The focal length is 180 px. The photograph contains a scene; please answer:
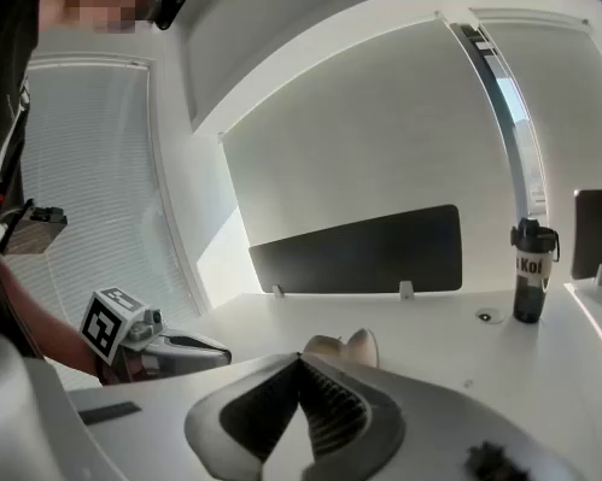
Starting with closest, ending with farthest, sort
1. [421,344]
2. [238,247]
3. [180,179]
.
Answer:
[421,344], [180,179], [238,247]

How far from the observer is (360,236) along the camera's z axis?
533mm

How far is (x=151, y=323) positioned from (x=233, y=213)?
944 millimetres

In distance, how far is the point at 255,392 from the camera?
0.204 feet

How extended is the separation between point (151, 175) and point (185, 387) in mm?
1025

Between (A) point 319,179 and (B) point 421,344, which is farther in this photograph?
(A) point 319,179

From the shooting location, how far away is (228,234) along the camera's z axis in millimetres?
1029

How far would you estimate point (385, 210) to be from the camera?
0.643 m

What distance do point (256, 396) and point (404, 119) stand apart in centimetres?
77.6

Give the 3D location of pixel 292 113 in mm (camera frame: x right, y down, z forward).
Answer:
(-38, -566, 742)

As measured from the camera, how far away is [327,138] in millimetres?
693

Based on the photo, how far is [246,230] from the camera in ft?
3.490

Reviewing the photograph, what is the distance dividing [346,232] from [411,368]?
0.400m

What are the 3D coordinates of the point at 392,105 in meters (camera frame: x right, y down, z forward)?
(0.317, -0.485, 0.537)

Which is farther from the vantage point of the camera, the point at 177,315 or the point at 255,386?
the point at 177,315

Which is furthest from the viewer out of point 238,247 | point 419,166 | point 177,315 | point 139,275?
point 238,247

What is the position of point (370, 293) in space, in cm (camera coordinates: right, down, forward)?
(23.1, 17.2, 55.9)

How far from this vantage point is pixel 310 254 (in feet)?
2.141

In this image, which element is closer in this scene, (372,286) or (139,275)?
(372,286)

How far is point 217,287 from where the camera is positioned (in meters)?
0.930

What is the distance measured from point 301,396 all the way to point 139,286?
0.910m

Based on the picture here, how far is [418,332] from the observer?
34.1 cm

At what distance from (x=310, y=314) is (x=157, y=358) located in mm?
484
